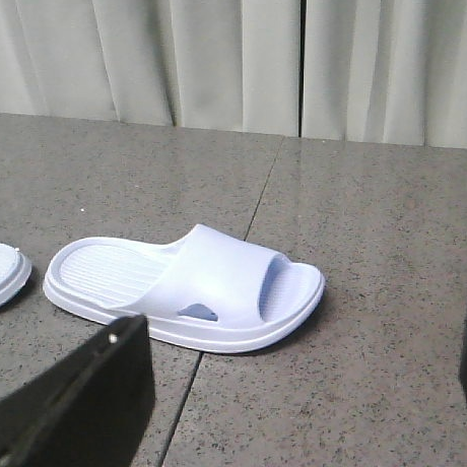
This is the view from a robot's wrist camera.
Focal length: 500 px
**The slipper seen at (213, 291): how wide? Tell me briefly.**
Roughly 10.1 centimeters.

